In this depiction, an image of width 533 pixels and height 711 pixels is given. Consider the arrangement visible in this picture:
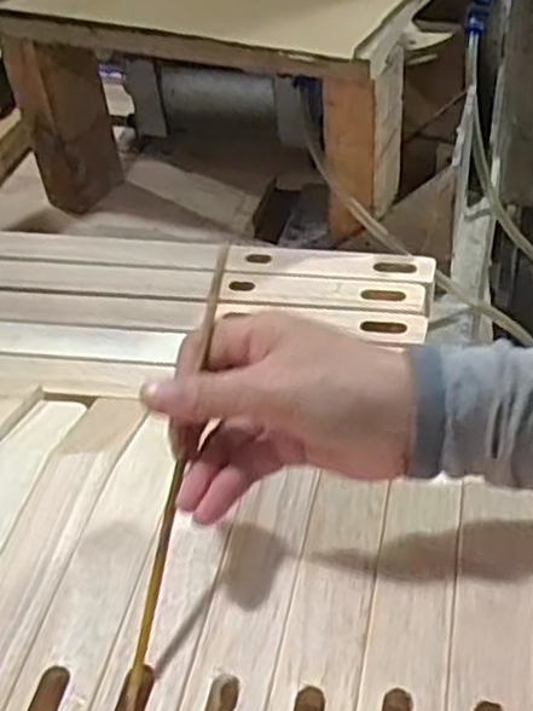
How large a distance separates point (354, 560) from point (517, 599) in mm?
71

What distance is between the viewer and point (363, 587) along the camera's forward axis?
0.367 meters

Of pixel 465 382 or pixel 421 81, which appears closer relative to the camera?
pixel 465 382

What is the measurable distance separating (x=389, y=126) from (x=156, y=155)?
0.349m

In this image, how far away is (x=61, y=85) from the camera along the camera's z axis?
2.507ft

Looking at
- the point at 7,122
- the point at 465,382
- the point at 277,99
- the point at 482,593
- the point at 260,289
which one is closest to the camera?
the point at 465,382

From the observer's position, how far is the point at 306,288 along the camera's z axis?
25.51 inches

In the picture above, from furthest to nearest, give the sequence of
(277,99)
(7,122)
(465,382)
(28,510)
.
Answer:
(7,122) > (277,99) > (28,510) > (465,382)

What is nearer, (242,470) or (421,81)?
(242,470)

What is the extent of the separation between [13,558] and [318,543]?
13.9cm

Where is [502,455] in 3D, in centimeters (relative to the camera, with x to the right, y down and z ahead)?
(9.3, 3.9, 33.2)

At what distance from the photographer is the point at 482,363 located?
0.330 meters

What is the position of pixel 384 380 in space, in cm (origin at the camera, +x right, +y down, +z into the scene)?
(4.6, 1.0, 32.7)

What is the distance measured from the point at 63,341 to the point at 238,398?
33.4cm

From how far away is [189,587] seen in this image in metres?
0.378

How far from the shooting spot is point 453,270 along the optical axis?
2.404 ft

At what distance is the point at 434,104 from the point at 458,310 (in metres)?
0.275

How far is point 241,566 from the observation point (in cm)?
38.2

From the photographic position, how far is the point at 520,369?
326mm

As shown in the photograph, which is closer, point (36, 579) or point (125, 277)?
point (36, 579)

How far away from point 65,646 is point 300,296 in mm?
341

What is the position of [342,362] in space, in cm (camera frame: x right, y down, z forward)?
(3.0, 0.3, 33.5)

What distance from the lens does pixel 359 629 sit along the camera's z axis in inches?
13.96
